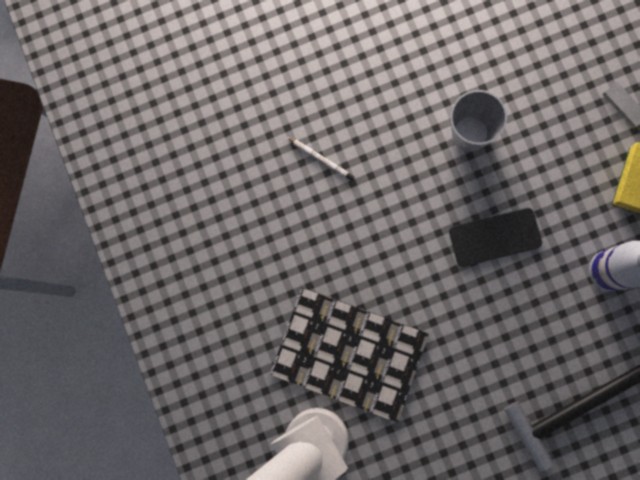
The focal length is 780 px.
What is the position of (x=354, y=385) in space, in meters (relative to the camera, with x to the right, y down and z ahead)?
(0.057, 0.240, 1.290)

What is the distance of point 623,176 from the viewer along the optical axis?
1.289 metres

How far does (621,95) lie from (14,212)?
1.176 metres

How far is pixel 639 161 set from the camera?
127.7 cm

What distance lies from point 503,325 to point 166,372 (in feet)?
1.870

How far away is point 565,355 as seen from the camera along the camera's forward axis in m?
1.283

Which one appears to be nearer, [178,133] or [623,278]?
[623,278]

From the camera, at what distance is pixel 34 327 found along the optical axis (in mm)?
2011

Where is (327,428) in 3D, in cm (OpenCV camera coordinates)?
(1.2, 30.3, 125.6)

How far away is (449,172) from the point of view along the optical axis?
4.362 ft

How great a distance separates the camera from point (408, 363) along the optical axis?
1.289 metres

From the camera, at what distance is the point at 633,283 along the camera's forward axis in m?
1.154

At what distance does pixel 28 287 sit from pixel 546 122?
1.153m

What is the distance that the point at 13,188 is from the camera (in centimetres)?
157.8

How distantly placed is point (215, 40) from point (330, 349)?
0.578 m

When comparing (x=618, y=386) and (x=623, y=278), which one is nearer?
(x=623, y=278)

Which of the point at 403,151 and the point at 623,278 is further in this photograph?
the point at 403,151
